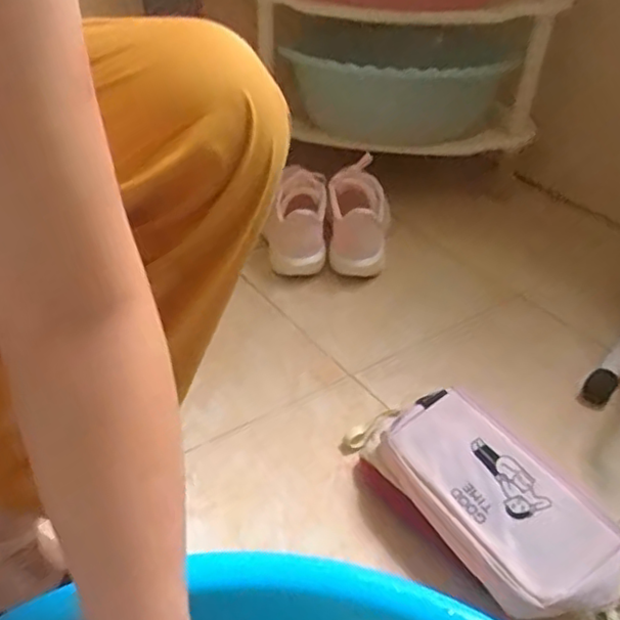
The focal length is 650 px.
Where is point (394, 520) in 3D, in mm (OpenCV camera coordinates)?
(80, 202, 629)

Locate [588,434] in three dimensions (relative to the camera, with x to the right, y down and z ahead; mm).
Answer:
(312, 140, 761)

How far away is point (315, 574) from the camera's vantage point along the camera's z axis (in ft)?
1.31

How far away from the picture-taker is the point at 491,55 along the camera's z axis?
1.13 metres

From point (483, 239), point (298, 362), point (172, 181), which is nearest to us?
point (172, 181)

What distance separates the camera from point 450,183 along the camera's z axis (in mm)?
1139

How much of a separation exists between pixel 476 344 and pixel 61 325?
0.75 m

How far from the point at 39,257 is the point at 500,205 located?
927 millimetres

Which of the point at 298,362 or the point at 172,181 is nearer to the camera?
the point at 172,181

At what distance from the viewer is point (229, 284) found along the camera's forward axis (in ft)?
1.29

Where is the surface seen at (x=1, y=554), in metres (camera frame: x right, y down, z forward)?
(-0.230, 0.182, 0.464)

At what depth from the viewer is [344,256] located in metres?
0.93

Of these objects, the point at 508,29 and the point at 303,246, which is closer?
the point at 303,246

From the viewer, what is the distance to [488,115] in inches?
46.47

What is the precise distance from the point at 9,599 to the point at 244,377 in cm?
36.3

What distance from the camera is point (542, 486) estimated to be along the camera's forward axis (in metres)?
0.58

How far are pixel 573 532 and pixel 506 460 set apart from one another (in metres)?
0.08

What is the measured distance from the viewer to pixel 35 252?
25.0 cm

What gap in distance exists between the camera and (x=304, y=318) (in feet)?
2.88

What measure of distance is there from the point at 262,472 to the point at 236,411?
88 millimetres

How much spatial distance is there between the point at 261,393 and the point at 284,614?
0.37 meters

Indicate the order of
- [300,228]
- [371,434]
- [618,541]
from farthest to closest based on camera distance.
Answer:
[300,228], [371,434], [618,541]

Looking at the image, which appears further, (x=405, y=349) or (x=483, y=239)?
(x=483, y=239)
